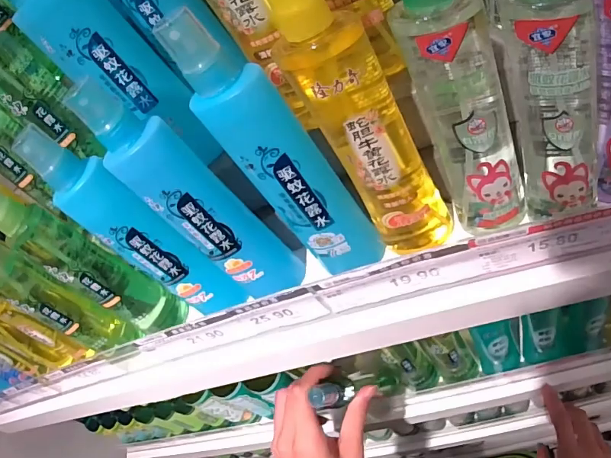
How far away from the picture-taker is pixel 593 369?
1.445ft

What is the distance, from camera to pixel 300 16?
0.190 m

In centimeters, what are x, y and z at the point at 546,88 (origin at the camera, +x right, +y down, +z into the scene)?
(10.5, -7.0, 18.8)

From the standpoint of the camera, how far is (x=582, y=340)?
1.419ft

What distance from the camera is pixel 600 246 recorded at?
25.2 cm

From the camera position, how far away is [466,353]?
464 mm

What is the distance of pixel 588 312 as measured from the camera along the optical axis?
0.377 metres

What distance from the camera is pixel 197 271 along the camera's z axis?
0.320m

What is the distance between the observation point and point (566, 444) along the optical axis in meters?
0.404

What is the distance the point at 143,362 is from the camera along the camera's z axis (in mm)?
382

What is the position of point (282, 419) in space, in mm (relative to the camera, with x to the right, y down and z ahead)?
(-24, 168, 394)

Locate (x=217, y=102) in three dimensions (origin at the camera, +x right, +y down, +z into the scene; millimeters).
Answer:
(-44, -62, 219)
